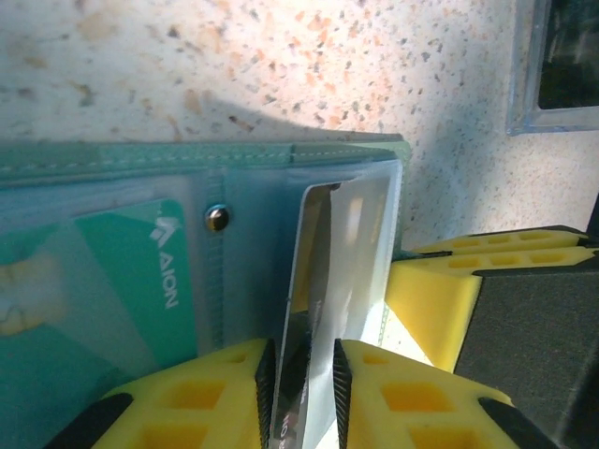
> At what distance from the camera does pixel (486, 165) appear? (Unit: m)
0.189 m.
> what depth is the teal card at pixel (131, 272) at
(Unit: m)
0.066 m.
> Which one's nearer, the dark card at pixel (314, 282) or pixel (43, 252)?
Pixel (43, 252).
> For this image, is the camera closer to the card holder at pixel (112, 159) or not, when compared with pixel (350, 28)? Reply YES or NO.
YES.
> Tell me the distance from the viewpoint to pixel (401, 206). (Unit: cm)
14.1 cm.
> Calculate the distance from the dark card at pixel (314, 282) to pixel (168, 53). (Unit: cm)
6.2 cm.
